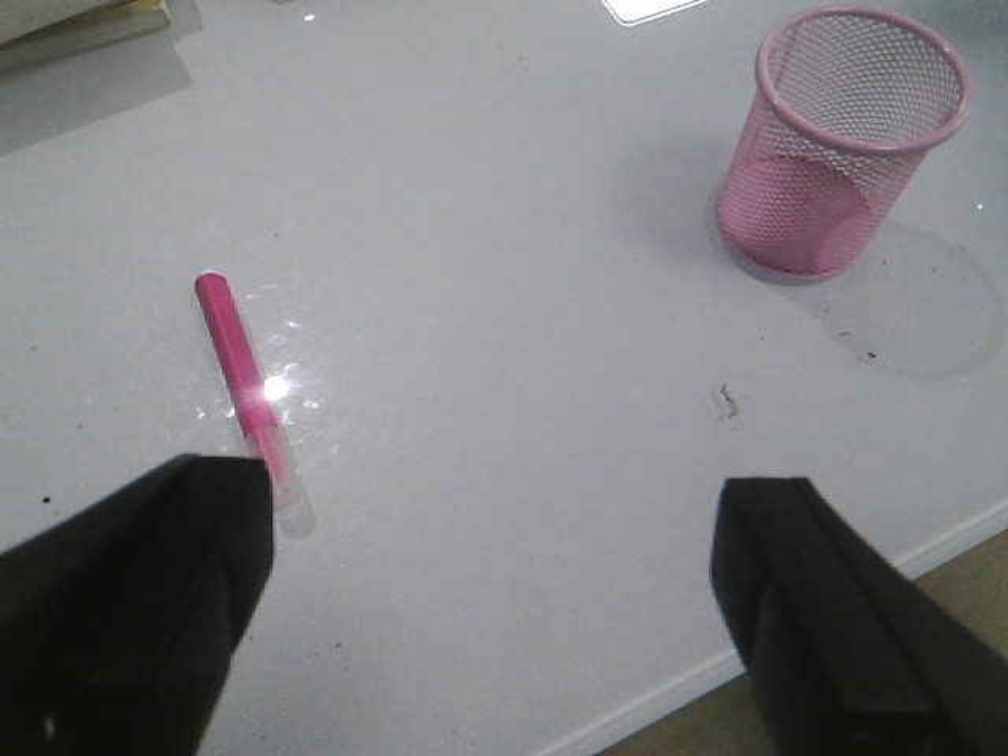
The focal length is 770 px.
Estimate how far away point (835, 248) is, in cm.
37.6
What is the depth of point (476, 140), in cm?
45.7
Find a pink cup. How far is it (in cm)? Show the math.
Location: (862, 87)
Edges: (758, 82), (899, 190)
Span in pixels = sqrt((899 - 758)**2 + (190 - 82)**2) = 178 px
Physical span ~ 7.8 cm
Distance from the camera = focal length * physical span / span in pixels = 770 * 7.8 / 178 = 33.7 cm
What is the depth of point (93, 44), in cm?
50.1
